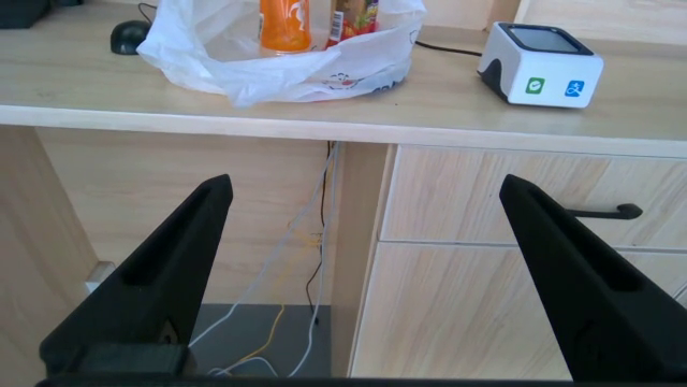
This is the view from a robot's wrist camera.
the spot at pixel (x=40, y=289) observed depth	87.0 centimeters.
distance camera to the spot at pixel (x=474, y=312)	52.7 centimeters.
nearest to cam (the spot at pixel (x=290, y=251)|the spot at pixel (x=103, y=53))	The spot at pixel (x=103, y=53).
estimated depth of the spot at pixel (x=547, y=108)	39.8 centimeters.
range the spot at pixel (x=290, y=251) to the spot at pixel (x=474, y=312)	65.6 centimeters.
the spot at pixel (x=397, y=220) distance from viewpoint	40.8 centimeters.
